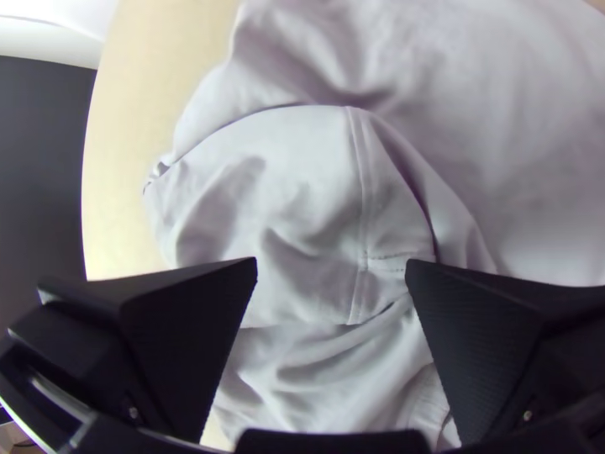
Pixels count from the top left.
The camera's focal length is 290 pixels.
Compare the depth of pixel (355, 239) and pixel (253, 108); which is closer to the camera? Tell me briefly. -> Pixel (355, 239) is closer to the camera.
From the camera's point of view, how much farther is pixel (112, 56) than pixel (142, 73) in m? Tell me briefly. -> Depth difference is 0.070 m.
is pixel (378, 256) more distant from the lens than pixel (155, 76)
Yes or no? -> no
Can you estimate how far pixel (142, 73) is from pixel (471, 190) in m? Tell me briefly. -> Just about 0.342 m.
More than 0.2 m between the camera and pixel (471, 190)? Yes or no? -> no
